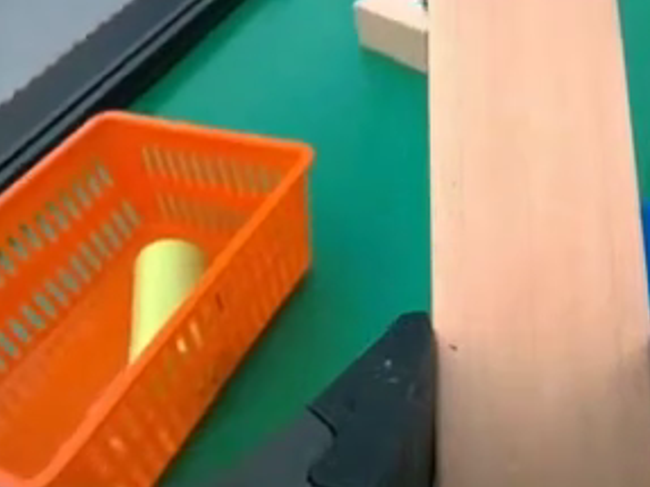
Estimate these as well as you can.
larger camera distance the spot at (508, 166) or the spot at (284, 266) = spot at (284, 266)
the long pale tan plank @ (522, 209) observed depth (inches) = 4.3
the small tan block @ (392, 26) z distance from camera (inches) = 16.3
